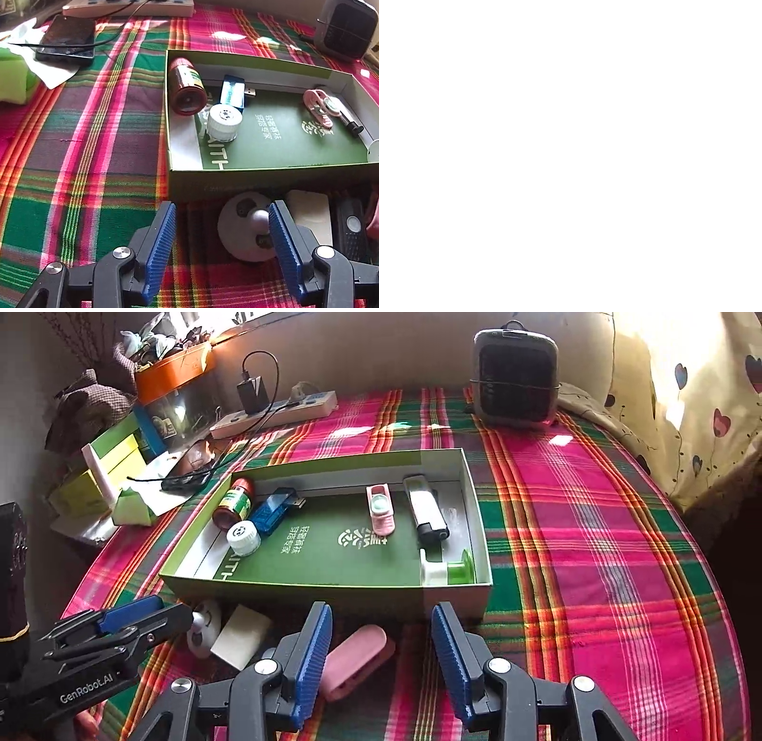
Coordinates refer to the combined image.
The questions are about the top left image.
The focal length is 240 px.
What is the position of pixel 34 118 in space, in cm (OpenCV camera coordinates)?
(-15.0, -3.1, 19.1)

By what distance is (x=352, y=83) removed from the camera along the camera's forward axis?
246mm

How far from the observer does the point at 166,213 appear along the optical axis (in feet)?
0.352

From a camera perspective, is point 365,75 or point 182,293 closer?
point 182,293

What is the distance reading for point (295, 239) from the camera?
81 millimetres

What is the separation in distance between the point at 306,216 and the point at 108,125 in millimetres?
168

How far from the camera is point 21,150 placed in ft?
0.548

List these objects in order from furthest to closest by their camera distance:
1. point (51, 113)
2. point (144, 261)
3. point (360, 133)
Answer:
point (360, 133)
point (51, 113)
point (144, 261)

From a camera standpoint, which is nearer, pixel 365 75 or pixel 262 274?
pixel 262 274

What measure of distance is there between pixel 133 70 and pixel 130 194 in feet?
0.482

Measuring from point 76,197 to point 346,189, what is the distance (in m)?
0.214

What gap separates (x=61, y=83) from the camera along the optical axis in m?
0.225

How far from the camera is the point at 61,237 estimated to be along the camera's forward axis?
0.130 meters

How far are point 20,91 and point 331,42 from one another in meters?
0.481

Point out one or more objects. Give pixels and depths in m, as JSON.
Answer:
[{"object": "black remote-like bar", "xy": [351, 230], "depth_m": 0.125}, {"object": "blue USB stick", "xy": [233, 91], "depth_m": 0.212}, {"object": "green box", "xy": [283, 175], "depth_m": 0.139}, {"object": "white card", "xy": [312, 211], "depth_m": 0.136}, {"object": "pink clip", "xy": [318, 110], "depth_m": 0.228}, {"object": "brown bottle", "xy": [185, 83], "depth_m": 0.185}]

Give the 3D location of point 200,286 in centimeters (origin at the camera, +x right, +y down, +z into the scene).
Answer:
(0.4, 7.6, 12.1)

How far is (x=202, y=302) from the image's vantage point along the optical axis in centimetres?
11.5

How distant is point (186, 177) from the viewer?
131 mm
